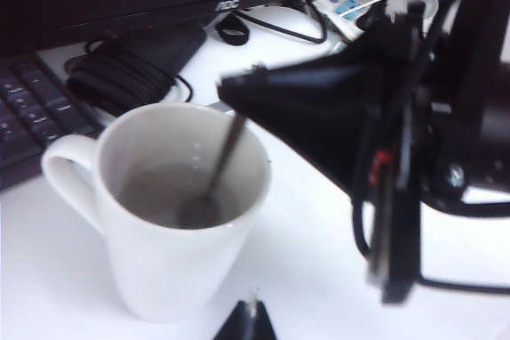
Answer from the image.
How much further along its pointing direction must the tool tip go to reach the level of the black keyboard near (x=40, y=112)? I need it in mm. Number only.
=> 211
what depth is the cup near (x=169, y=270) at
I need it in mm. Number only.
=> 196
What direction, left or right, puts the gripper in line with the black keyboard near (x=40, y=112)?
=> left
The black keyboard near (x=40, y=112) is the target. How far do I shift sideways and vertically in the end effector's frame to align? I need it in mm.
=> left: 179; down: 40
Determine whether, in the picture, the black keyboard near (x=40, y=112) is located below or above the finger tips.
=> above
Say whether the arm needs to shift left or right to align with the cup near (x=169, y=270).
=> left
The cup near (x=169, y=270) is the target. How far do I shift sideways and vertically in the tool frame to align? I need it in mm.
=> left: 51; down: 65
